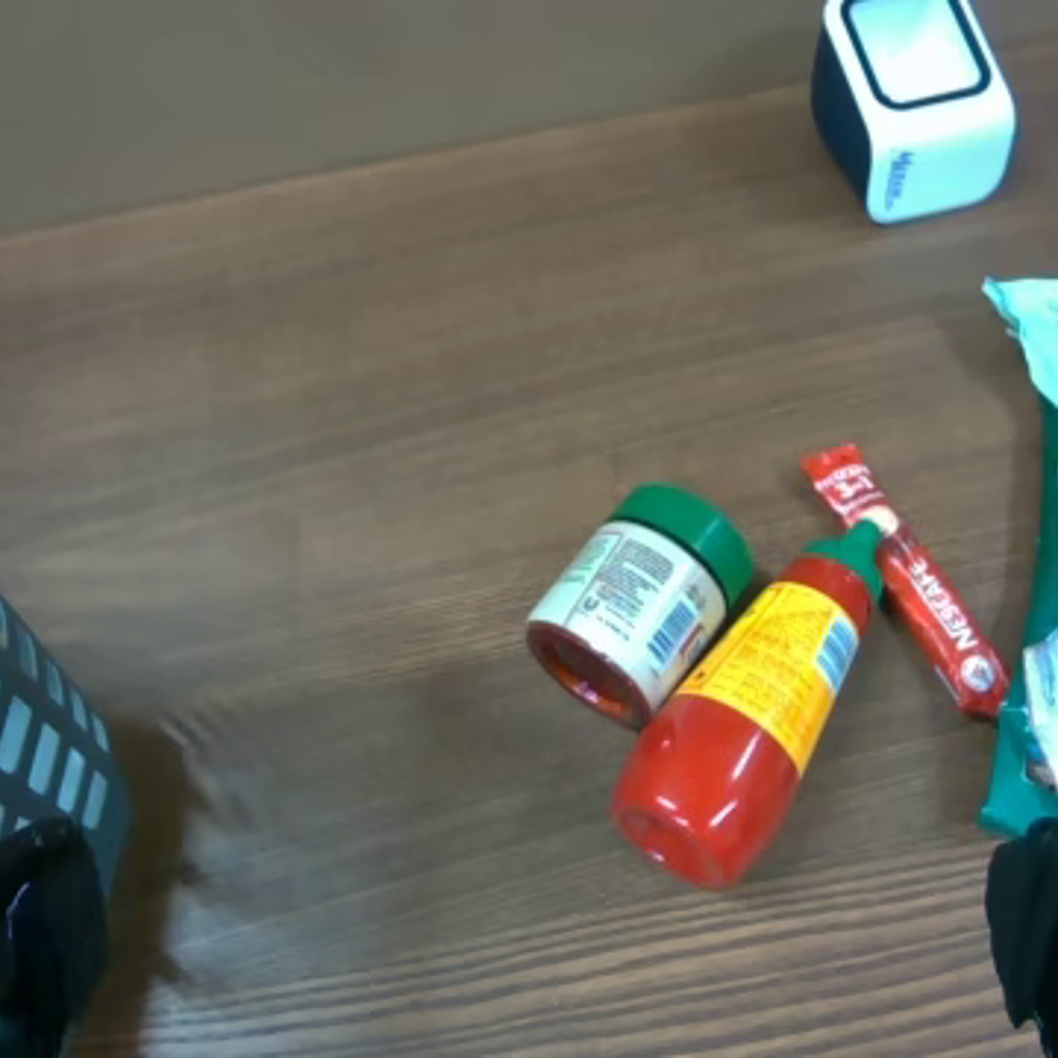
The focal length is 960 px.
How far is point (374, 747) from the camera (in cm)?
41.8
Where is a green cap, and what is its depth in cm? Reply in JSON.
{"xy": [847, 548], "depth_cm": 41.8}
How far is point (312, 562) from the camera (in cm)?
47.1
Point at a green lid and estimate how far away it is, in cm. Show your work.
Location: (665, 509)
Edges: (634, 490), (748, 579)
Size in pixels = √((748 − 634)² + (579 − 490)²) = 145 px
True size ≈ 6.1 cm
Distance = focal length × true size ÷ size in pixels = 960 × 6.1 ÷ 145 = 40.4 cm
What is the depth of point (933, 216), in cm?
57.6
